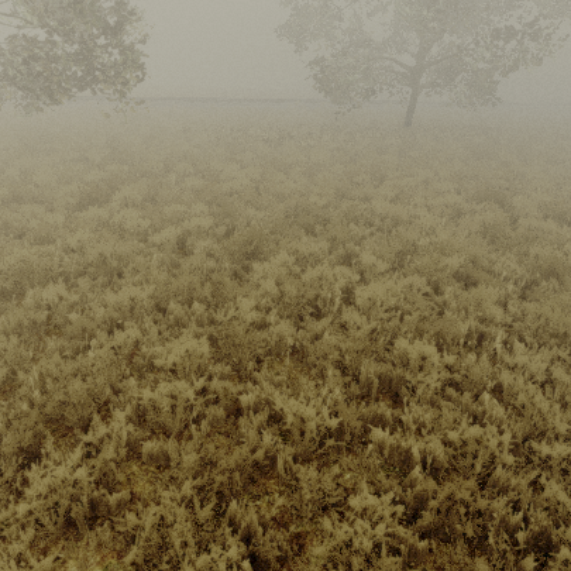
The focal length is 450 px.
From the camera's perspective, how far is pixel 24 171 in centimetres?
1243

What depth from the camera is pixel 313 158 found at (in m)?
15.5

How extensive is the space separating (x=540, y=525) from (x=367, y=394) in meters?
2.00

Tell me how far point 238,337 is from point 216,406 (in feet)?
2.90

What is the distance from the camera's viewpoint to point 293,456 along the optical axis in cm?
434

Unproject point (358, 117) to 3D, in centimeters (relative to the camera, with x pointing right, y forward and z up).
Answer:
(489, 2977, 1142)

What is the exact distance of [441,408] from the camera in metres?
4.83

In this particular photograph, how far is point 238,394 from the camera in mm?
5309

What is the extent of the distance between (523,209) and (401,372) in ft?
27.9

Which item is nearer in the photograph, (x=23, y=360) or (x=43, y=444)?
(x=43, y=444)

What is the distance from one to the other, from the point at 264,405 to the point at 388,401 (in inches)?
58.3

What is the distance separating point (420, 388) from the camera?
5.06 metres

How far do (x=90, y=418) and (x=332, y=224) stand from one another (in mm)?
5660

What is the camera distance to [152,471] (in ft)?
14.0

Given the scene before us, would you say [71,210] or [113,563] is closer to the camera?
[113,563]

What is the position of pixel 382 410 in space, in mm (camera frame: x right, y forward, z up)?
(1002, 5013, -1285)

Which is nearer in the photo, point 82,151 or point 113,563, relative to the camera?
point 113,563

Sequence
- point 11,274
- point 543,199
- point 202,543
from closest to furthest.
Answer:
point 202,543, point 11,274, point 543,199

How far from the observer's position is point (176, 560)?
324 cm

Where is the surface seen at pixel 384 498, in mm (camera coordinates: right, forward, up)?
(739, 3737, -1605)

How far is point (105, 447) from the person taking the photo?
155 inches

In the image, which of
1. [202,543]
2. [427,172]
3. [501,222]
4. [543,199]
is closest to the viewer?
[202,543]
